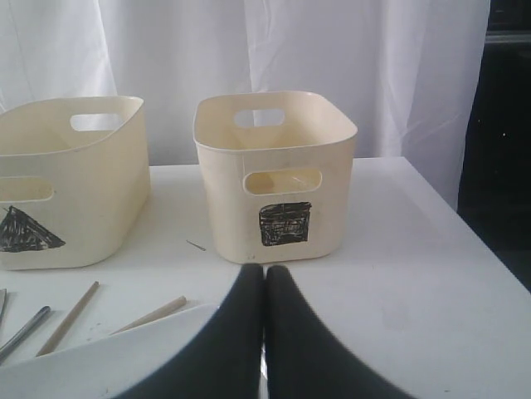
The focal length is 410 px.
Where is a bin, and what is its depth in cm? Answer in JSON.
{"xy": [303, 161], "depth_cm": 38.3}
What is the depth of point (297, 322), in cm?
8.4
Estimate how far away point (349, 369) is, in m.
0.068
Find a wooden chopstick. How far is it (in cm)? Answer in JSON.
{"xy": [60, 332], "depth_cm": 37.9}
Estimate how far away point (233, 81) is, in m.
0.738
